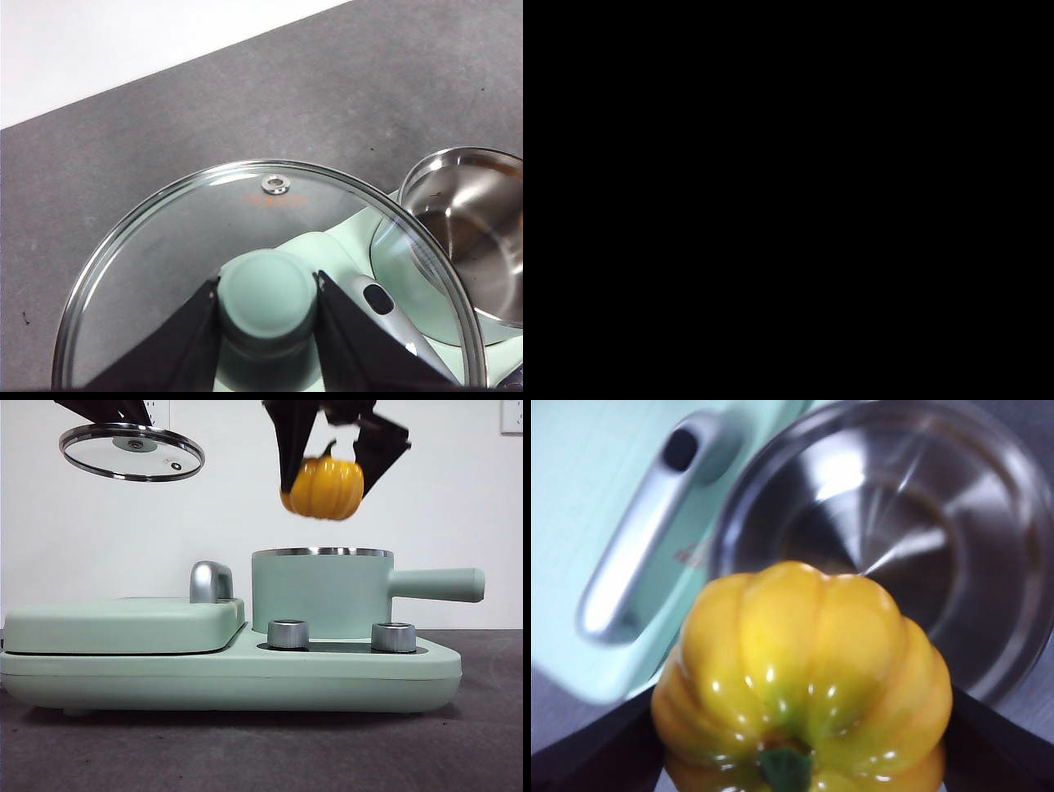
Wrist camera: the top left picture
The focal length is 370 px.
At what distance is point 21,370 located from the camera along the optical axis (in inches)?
14.08

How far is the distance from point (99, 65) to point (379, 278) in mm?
457

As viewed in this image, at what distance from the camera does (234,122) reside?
532mm

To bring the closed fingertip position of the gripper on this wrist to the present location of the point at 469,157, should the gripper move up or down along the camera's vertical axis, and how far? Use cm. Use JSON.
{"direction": "up", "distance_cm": 6.5}

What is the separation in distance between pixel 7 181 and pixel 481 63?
71.8cm

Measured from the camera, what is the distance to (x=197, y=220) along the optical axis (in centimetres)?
16.6

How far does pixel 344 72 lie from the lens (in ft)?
1.939

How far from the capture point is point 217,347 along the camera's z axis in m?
0.109

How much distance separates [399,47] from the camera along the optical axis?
624mm

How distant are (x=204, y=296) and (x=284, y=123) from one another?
1.481 ft

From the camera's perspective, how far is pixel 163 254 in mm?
157

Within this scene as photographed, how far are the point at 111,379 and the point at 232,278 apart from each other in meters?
0.042

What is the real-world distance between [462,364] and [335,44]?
0.586 metres

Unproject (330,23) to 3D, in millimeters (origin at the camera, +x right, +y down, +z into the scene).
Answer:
(109, -306, 658)

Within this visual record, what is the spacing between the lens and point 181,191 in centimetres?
16.8

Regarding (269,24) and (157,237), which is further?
(269,24)

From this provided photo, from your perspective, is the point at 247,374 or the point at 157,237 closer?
the point at 247,374

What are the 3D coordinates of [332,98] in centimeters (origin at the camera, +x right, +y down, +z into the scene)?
(9.7, -14.8, 56.1)

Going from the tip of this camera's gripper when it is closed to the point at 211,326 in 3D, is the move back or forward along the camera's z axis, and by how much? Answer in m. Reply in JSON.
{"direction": "back", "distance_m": 0.024}

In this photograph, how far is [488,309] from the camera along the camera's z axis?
35.0cm

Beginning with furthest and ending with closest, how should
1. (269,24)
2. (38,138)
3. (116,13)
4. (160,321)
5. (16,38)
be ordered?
(269,24) → (38,138) → (116,13) → (16,38) → (160,321)

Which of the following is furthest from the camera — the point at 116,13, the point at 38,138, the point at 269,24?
the point at 269,24

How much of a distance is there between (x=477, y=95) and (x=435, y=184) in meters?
0.315

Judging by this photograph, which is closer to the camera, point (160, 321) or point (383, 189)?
point (160, 321)

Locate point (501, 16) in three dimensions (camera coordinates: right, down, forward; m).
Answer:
(0.428, -0.330, 0.679)

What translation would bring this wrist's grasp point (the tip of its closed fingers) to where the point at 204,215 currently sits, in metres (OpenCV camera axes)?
(-0.030, -0.021, 0.045)

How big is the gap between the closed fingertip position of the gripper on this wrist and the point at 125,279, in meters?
0.064
